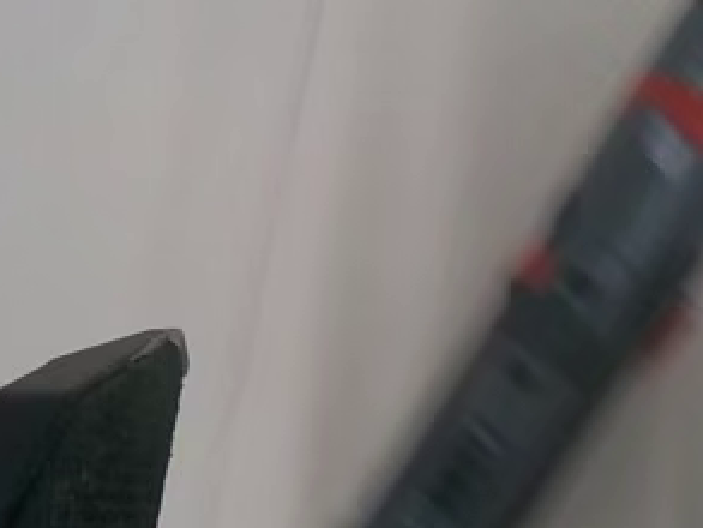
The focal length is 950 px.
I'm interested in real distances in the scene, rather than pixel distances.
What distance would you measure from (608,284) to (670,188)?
19 millimetres

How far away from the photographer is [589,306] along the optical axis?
0.16 meters

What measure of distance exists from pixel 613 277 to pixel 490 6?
10.9cm

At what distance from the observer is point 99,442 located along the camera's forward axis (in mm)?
79

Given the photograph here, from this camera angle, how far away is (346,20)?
26.1 centimetres

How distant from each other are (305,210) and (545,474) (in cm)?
11.3

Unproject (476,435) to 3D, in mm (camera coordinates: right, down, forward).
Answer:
(22, 30, 166)

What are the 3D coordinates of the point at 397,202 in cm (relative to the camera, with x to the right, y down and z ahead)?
(1.2, -1.5, 24.1)

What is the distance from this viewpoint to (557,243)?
0.560 feet

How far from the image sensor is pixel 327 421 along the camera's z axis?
0.761 feet

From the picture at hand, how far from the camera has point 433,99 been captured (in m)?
0.24

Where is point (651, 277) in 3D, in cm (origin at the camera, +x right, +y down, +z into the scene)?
(5.1, 0.2, 15.7)

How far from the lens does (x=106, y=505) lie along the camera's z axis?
0.08 metres

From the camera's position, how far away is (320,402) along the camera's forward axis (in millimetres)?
235

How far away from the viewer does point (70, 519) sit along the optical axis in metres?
0.07
